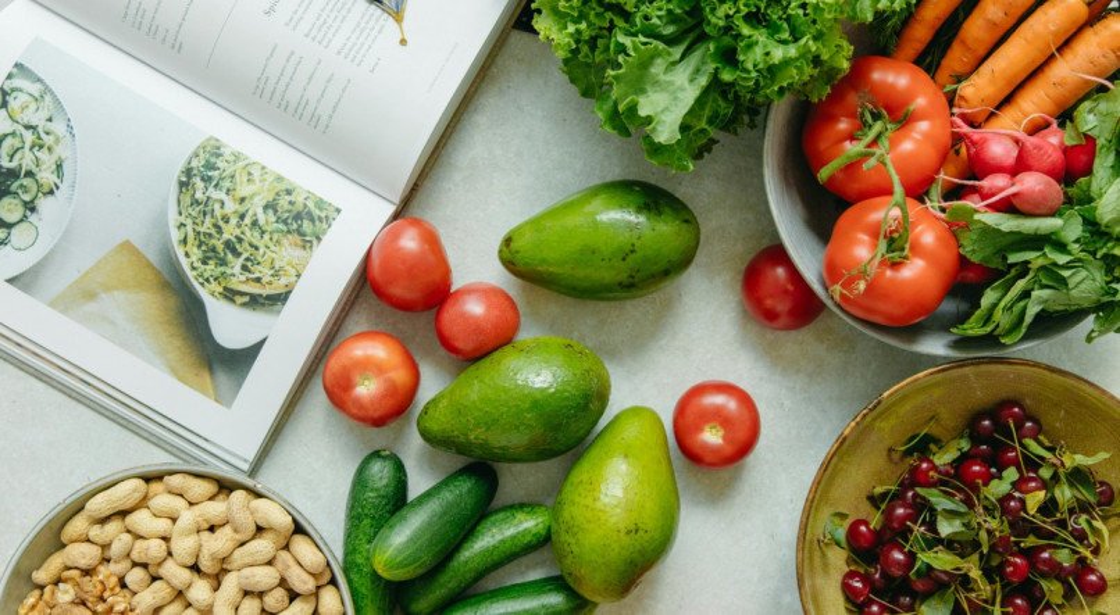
<question>How broad is the radish @ x=1033, y=193? Use inches. Round it. Just the number.</question>
<answer>1</answer>
<question>2.3 inches of clearance, enough for the tomato @ x=903, y=140? (Y/N)</question>
<answer>N.</answer>
<question>i need the depth for the gray bowl @ x=813, y=235
Use inches. Round it. Just the number.</question>
<answer>33</answer>
